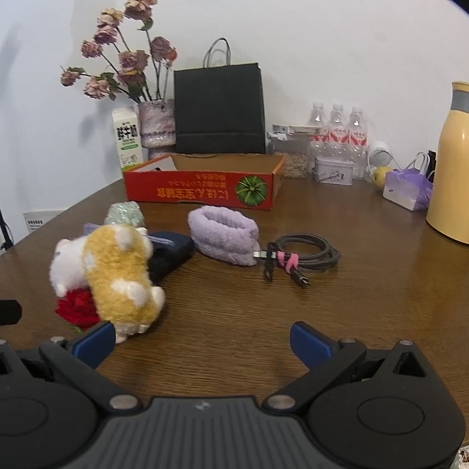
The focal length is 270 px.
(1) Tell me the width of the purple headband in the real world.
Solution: 63 mm.
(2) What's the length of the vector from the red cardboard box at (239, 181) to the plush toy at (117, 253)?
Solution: 316 mm.
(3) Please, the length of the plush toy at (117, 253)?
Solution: 97 mm.
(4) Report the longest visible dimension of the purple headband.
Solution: 93 mm.
